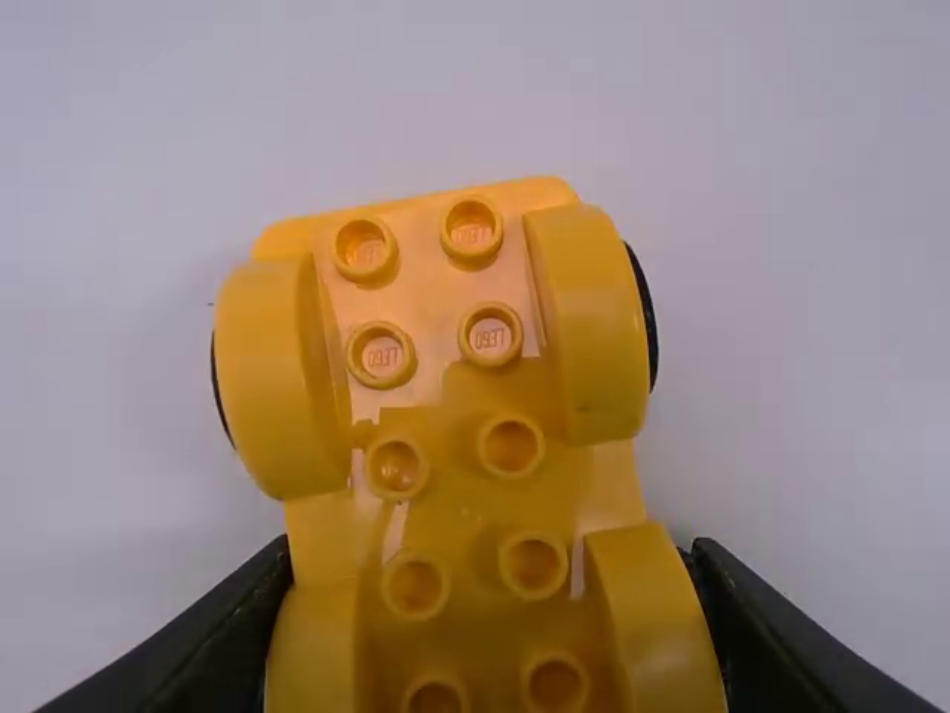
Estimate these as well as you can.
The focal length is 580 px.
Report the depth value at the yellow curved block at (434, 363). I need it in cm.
7.9
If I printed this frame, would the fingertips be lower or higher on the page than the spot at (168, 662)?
higher
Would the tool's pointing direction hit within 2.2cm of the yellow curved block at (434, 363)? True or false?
false
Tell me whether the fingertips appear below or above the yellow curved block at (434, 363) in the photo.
below
